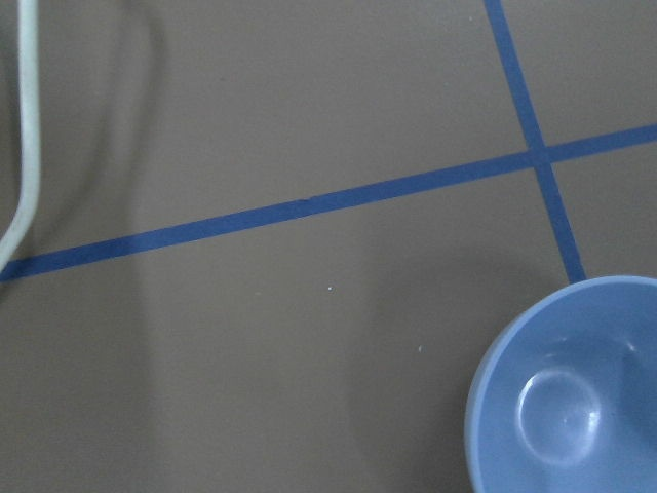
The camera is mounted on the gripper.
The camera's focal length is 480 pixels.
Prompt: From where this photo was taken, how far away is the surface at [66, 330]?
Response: The camera is 24.0cm from the surface at [66, 330].

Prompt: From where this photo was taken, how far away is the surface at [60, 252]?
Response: The camera is 24.6cm from the surface at [60, 252].

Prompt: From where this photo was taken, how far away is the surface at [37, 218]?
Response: The camera is 24.8cm from the surface at [37, 218].

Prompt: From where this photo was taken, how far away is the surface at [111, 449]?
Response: The camera is 23.2cm from the surface at [111, 449].

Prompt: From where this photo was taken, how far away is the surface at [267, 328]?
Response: The camera is 24.5cm from the surface at [267, 328].

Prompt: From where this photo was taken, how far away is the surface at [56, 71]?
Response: The camera is 26.2cm from the surface at [56, 71].

